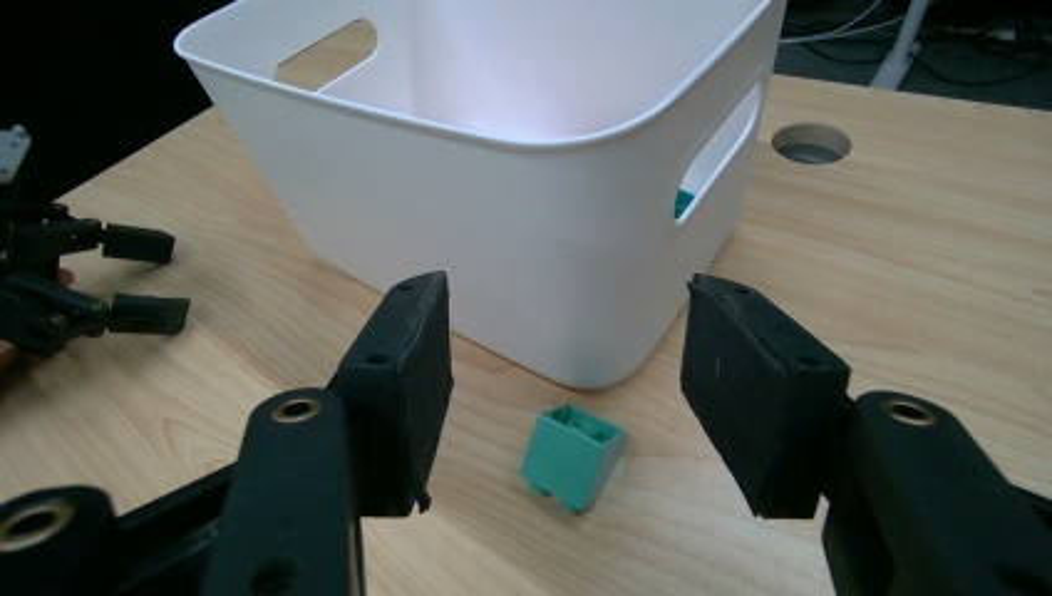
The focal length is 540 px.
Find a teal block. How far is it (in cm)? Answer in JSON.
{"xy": [574, 450], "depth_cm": 21.8}
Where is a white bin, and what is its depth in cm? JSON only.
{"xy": [494, 155], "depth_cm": 16.0}
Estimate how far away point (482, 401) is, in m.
0.272
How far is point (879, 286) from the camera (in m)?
0.280
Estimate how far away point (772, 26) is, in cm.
20.3
